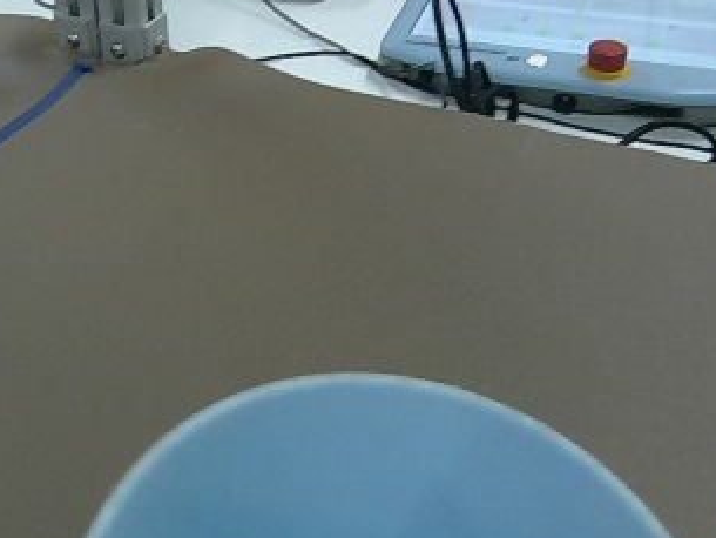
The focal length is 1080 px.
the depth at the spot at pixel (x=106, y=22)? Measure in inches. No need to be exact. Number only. 25
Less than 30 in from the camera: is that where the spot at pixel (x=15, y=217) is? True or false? true
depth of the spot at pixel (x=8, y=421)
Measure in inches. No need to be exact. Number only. 16
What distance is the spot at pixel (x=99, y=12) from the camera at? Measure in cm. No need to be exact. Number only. 64
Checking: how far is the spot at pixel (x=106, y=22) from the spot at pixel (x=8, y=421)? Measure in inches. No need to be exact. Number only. 12
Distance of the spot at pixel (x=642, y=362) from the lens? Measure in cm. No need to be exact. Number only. 45
